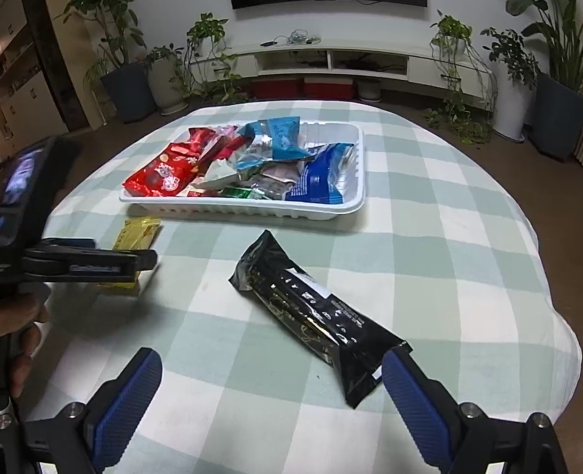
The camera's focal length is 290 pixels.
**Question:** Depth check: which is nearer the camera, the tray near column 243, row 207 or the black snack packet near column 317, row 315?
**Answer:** black snack packet

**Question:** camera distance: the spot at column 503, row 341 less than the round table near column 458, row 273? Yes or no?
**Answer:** yes

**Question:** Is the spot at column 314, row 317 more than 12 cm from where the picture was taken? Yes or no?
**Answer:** yes

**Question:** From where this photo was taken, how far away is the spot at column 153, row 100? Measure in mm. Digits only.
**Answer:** 2029

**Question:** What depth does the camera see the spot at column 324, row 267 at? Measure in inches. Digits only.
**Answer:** 9.2

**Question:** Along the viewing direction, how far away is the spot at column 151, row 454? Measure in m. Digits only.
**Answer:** 0.132

